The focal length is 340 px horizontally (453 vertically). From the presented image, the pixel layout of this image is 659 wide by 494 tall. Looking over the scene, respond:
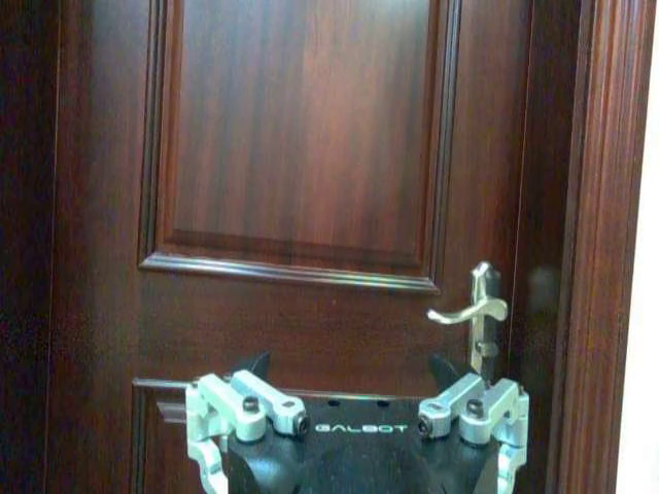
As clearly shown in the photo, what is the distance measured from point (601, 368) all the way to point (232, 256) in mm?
492

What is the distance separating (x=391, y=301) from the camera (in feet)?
1.66

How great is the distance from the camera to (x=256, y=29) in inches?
19.28

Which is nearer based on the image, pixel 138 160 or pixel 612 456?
pixel 612 456

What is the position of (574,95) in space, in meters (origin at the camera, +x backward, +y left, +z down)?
(-0.432, -0.309, -0.150)

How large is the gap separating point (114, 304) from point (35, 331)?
91 millimetres

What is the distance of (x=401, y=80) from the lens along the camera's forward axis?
50.5cm

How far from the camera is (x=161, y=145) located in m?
0.48

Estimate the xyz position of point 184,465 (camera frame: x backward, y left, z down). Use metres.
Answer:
(-0.488, 0.220, 0.237)

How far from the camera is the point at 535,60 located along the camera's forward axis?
49.8 cm

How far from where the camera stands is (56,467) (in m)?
0.47

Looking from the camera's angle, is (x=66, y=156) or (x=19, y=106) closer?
(x=19, y=106)

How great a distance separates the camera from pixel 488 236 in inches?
20.31

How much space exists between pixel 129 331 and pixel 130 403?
0.257ft

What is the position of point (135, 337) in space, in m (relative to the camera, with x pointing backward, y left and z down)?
(-0.479, 0.286, 0.094)

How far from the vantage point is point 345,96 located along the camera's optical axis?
500 millimetres

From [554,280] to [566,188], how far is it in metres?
0.09

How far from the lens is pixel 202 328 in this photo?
0.49 m

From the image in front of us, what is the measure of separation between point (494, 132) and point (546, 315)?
21.5 cm

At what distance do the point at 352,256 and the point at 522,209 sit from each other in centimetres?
26.1

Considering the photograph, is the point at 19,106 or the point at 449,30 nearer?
the point at 19,106
